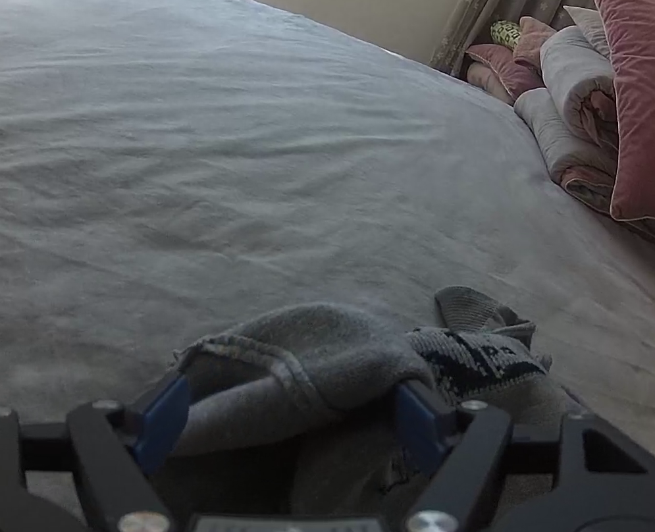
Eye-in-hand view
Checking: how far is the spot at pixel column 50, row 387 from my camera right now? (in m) 0.213 m
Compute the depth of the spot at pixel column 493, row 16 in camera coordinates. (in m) 2.009 m
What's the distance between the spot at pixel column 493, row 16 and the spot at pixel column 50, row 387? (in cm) 236.6 cm
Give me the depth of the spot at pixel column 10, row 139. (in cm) 35.2 cm
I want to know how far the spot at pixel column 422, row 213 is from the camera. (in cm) 54.0 cm
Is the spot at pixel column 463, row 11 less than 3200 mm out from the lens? Yep
